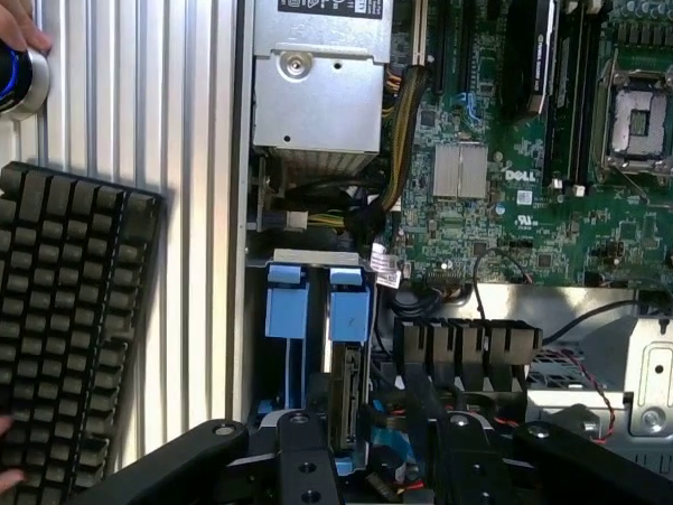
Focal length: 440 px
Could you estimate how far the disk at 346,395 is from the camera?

9.7 in

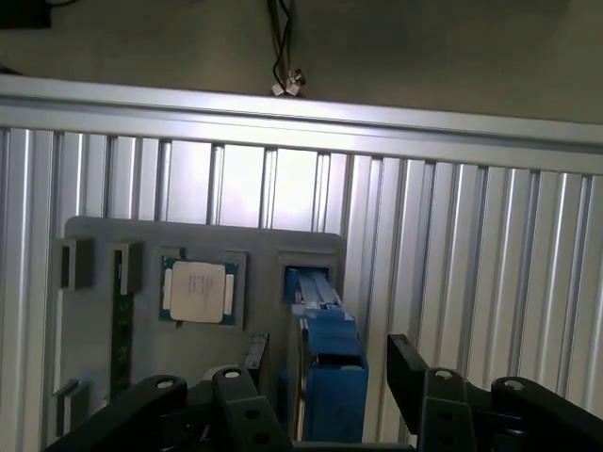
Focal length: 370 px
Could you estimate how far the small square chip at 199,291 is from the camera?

10.1 in

